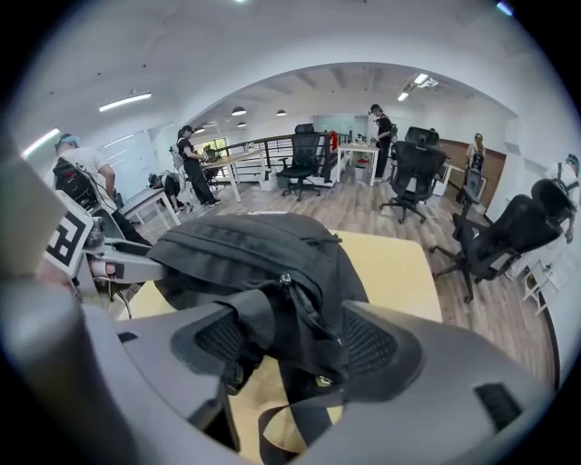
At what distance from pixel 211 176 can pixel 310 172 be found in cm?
271.7

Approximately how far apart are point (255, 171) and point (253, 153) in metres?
1.035

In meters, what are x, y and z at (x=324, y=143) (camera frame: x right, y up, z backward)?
(0.544, 1.585, -2.105)

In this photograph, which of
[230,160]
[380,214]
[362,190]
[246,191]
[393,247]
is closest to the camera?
[393,247]

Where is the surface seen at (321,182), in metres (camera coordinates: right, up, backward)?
(0.549, 0.995, -2.517)

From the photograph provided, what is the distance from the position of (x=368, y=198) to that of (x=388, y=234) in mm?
955

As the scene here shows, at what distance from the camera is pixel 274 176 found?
2624 millimetres

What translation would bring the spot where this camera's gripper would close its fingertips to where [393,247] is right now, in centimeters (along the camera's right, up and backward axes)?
(22.9, 2.2, -15.6)

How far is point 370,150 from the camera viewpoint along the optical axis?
6.787ft

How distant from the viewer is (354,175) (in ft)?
10.096

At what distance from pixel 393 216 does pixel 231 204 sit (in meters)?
2.617

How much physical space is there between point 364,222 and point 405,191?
61.4 cm

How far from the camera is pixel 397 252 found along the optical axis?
0.825 feet

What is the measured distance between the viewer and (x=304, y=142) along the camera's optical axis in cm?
199.9

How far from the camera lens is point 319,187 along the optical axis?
2.526 meters

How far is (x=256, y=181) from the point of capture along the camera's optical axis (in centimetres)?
314.8

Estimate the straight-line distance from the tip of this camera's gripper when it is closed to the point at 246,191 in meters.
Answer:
3.065

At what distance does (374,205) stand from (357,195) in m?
0.408

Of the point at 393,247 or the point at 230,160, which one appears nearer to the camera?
the point at 393,247

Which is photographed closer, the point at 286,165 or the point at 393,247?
the point at 393,247

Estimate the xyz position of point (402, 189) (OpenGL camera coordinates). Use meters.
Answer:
(1.243, 0.503, -1.272)

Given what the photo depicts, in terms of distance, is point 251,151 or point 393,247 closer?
point 393,247

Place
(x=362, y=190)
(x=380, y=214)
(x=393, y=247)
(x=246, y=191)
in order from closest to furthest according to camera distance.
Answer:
(x=393, y=247) < (x=380, y=214) < (x=362, y=190) < (x=246, y=191)

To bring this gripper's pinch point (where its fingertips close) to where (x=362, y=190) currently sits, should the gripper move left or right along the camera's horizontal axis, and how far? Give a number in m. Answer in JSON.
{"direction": "right", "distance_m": 1.306}

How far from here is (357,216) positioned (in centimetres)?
167.0

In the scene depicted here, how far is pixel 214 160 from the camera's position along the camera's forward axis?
229.3cm
